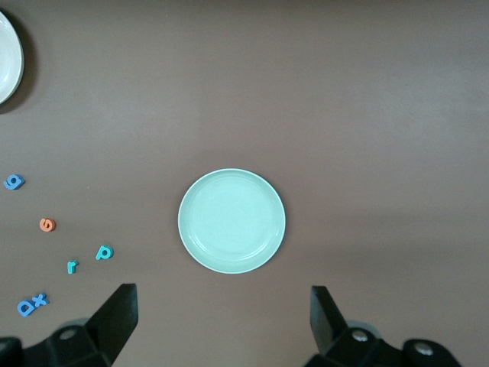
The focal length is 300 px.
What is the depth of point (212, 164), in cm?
56.0
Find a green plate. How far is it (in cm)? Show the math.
Pixel: (231, 213)
Endpoints: (178, 221), (285, 221)
Apparent size = 285 − 178 = 107 px
Real size ≈ 19.9 cm
Distance from the camera = focal length × real size / apparent size = 300 × 19.9 / 107 = 55.8 cm
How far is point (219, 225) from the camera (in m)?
0.56
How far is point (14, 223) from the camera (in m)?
0.59
